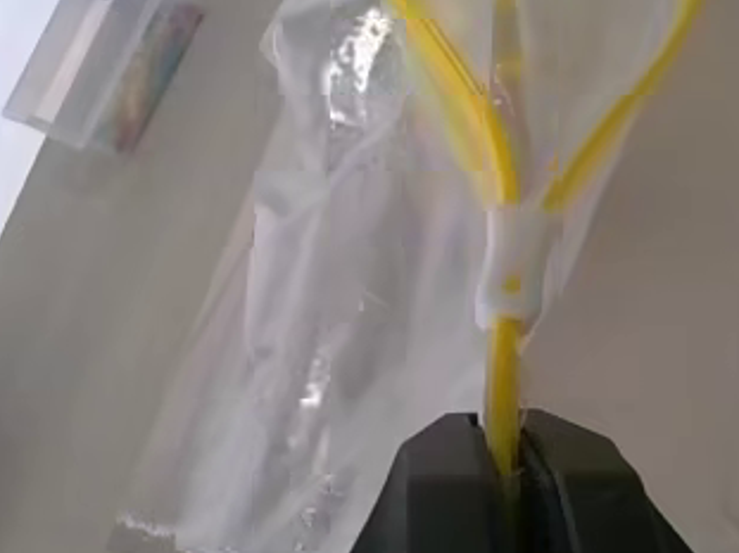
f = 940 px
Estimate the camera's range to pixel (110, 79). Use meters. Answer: 0.480
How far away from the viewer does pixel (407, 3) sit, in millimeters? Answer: 135
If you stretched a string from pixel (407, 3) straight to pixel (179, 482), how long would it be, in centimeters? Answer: 19.8
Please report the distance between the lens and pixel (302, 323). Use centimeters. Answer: 22.6
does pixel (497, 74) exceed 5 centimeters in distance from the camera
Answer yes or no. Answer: yes
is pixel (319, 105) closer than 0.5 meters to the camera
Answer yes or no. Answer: yes
